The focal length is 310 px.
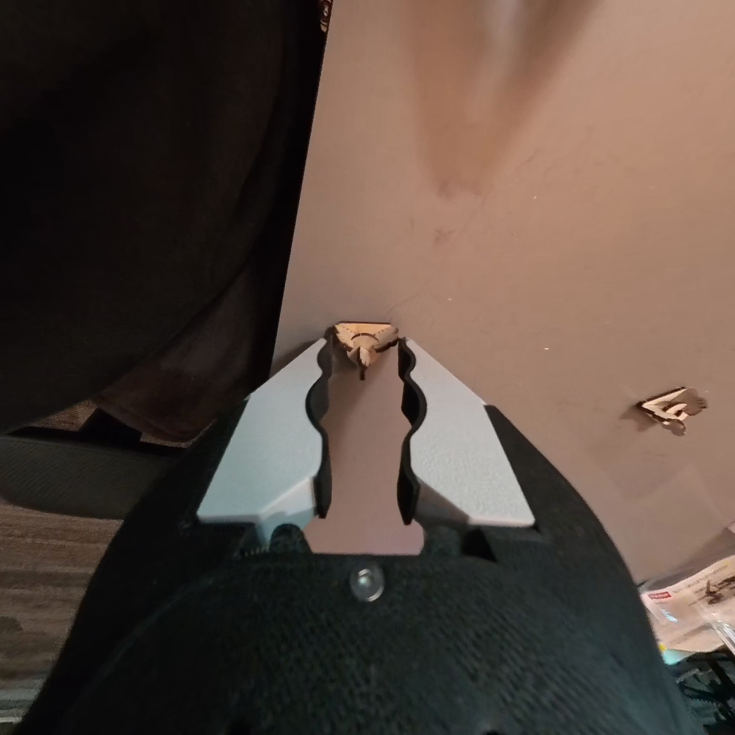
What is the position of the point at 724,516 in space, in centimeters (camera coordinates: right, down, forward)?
(33.3, 13.9, 28.8)

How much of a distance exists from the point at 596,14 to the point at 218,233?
15.6 centimetres

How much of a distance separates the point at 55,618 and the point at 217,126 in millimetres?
2676

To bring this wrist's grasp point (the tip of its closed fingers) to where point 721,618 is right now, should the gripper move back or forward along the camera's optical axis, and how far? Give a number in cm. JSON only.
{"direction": "forward", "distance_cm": 25.5}

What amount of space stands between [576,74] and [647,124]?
1.50 inches

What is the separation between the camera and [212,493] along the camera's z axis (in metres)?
0.07

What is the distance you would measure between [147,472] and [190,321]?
191 millimetres

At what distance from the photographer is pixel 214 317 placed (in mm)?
160

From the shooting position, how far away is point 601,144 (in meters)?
0.12

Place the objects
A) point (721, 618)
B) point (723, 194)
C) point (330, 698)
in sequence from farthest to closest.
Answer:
point (721, 618) > point (723, 194) > point (330, 698)

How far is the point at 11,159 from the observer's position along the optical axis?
75 mm

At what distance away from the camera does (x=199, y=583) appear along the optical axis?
50 mm

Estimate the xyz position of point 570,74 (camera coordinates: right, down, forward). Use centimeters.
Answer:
(7.5, -10.8, 11.3)

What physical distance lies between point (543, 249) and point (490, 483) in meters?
0.12

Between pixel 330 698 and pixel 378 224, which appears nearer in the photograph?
pixel 330 698

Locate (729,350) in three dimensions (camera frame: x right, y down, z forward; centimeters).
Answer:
(21.9, -1.0, 18.6)

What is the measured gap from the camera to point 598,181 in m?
0.13

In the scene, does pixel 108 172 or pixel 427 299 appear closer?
pixel 108 172

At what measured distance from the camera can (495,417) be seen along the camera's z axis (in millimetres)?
88

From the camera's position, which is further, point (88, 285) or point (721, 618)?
point (721, 618)

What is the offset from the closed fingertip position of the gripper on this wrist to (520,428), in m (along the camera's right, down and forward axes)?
(0.103, 0.055, 0.055)

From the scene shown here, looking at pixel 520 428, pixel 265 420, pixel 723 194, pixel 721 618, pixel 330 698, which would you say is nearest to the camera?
pixel 330 698

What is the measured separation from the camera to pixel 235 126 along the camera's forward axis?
0.354 ft

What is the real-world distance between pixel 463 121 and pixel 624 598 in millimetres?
149

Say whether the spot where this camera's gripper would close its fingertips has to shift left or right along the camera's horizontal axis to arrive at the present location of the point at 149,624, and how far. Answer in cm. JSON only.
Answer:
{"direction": "left", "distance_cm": 3.2}

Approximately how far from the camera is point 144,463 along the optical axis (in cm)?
26.4

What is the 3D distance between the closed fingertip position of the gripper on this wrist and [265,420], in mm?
78
